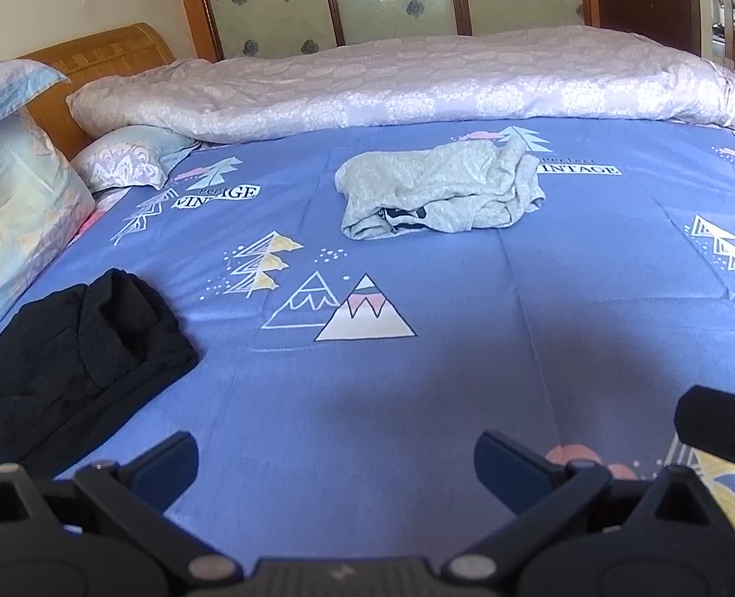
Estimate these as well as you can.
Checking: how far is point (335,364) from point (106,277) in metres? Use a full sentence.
The distance from point (335,364) to point (106,277) is 0.272 meters.
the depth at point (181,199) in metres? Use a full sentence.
Along the camera's viewing axis, point (181,199) is 0.720 meters out.
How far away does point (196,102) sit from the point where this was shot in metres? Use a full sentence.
The distance between the camera and point (196,102) comes out to 1.019 meters.
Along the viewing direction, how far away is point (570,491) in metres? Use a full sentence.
The depth of point (570,491) is 0.078 meters.
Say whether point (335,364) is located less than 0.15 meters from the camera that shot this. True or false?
False
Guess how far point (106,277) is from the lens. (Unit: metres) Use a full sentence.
From where the picture was taken, point (106,277) is about 0.417 meters away.
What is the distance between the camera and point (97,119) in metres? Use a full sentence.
The depth at point (97,119) is 1.005 meters.
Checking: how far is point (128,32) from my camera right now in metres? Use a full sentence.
From the look of it, point (128,32) is 1.344 meters from the camera.
